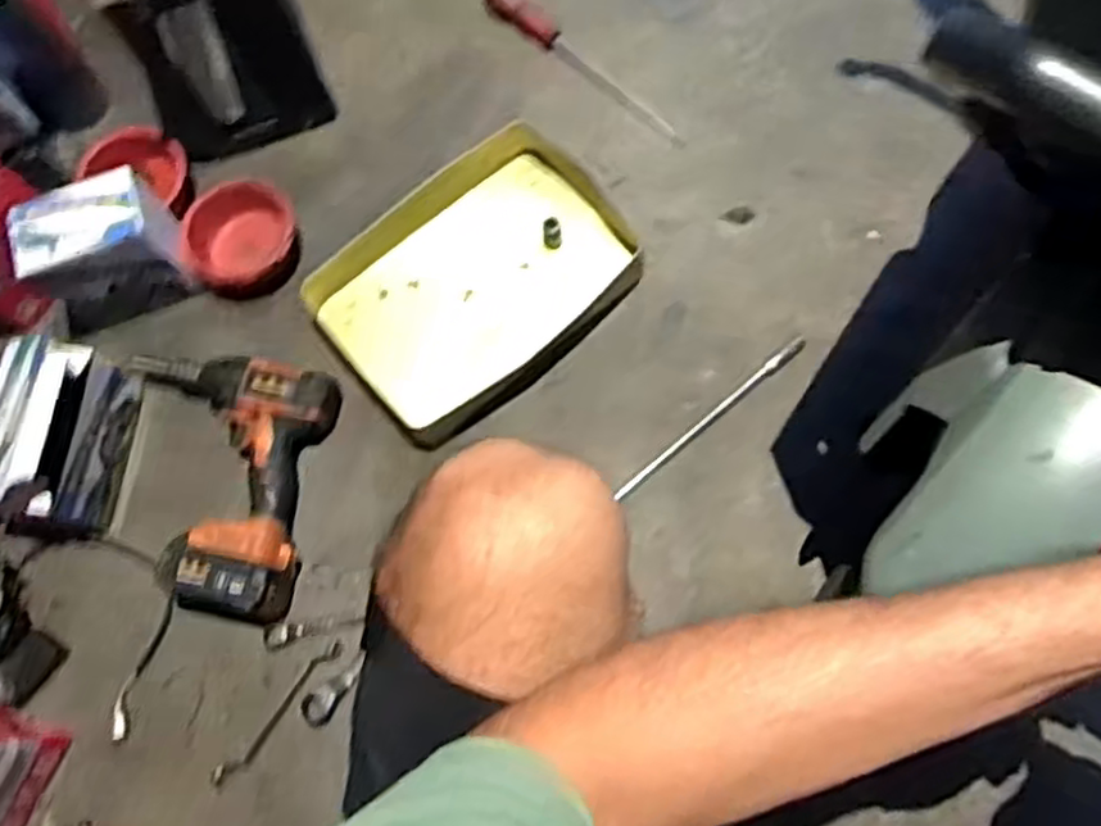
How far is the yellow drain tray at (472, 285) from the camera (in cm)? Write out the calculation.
Edge pixels: (360, 382), (599, 186)
Real size ≈ 31.9 cm
Apparent size = √((599 − 360)² + (382 − 186)²) = 309 px
Focal length ≈ 900 px
Depth = focal length × real size ÷ apparent size = 900 × 31.9 ÷ 309 = 92.9 cm
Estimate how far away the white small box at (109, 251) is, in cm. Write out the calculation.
Edge pixels: (8, 281), (178, 222)
Real size ≈ 18.2 cm
Apparent size = √((178 − 8)² + (281 − 222)²) = 180 px
Depth = focal length × real size ÷ apparent size = 900 × 18.2 ÷ 180 = 91.0 cm
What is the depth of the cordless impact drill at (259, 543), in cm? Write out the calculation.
Edge pixels: (234, 356), (236, 621)
Real size ≈ 25.4 cm
Apparent size = √((236 − 234)² + (621 − 356)²) = 265 px
Depth = focal length × real size ÷ apparent size = 900 × 25.4 ÷ 265 = 86.3 cm
